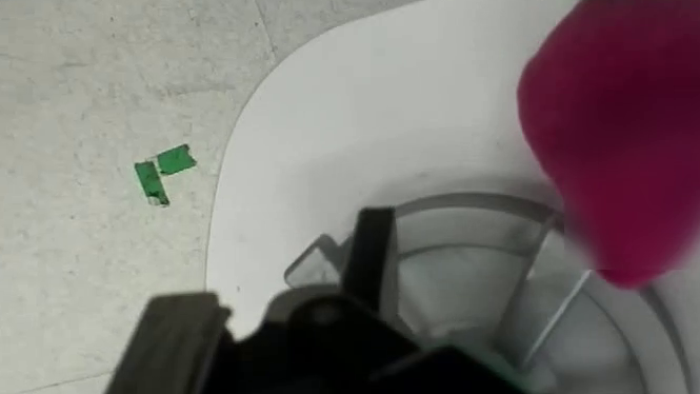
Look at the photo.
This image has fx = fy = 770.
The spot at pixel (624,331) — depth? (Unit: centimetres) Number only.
21.4

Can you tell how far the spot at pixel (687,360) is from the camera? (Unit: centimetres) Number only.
22.2

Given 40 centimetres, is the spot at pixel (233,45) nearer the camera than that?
Nope

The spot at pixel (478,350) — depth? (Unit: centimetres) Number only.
22.2

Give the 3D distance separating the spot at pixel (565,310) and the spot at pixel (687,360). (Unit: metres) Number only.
0.047

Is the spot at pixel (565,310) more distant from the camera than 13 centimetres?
Yep

